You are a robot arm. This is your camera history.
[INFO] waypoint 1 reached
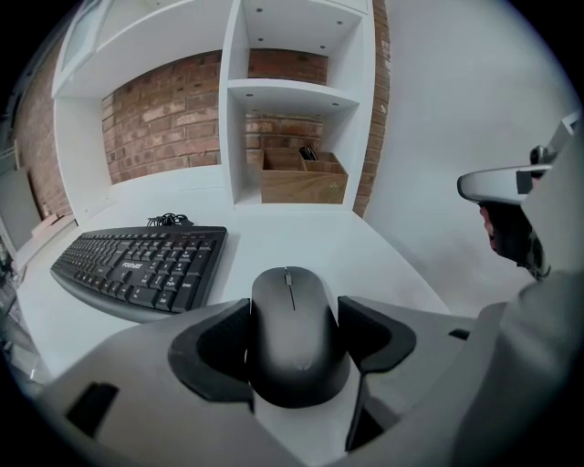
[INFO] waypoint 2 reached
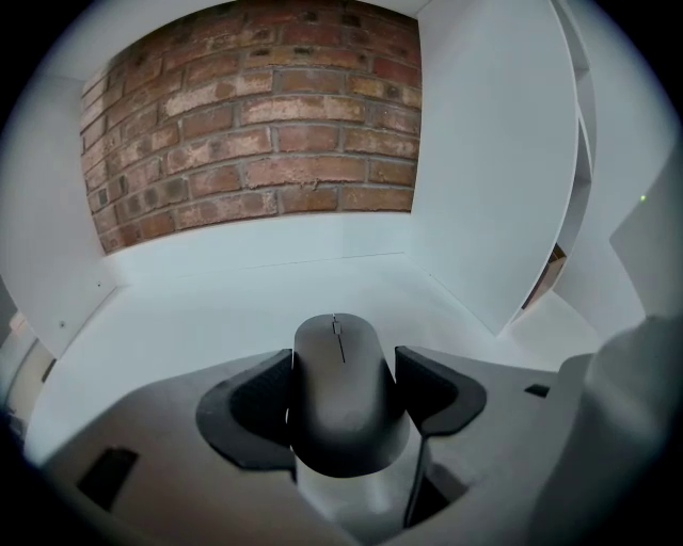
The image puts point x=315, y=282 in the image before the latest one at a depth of 0.113 metres.
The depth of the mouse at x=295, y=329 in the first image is 0.076 metres.
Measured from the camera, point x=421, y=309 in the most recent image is 0.182 metres away.
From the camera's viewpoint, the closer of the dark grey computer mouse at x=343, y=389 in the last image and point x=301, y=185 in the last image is the dark grey computer mouse at x=343, y=389 in the last image.
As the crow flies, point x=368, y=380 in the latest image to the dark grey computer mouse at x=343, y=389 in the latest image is 0.016 metres.
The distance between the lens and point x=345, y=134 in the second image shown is 0.254 metres.
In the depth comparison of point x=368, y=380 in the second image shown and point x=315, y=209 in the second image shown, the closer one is point x=368, y=380 in the second image shown.
